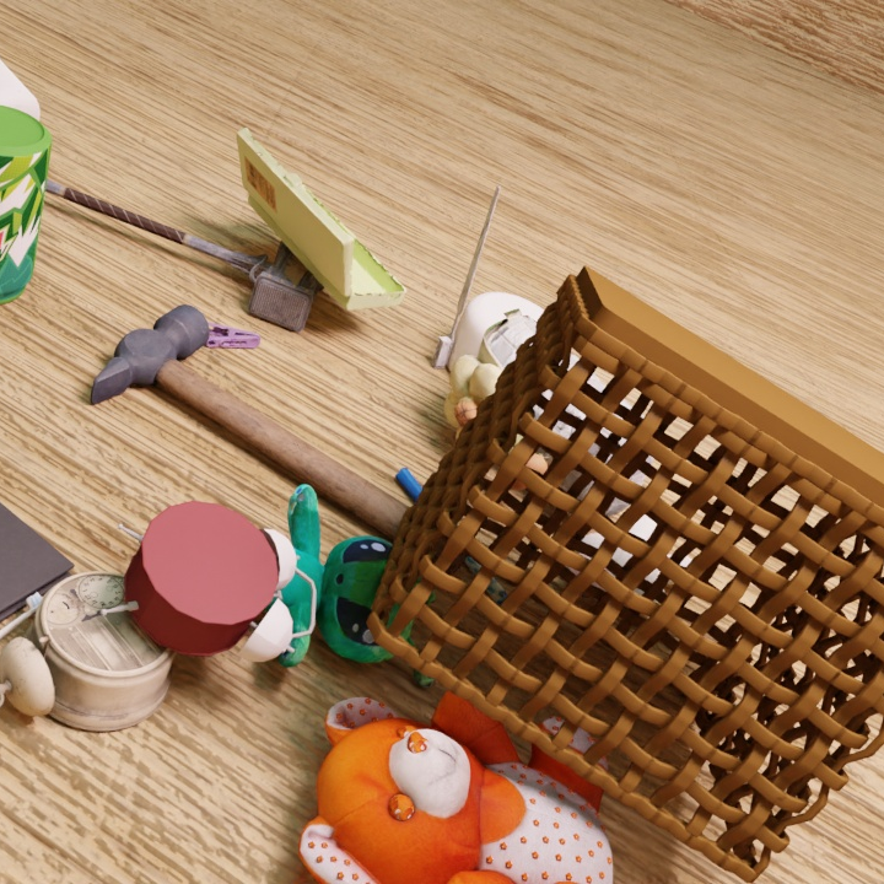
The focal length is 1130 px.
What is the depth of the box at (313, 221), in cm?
102.8
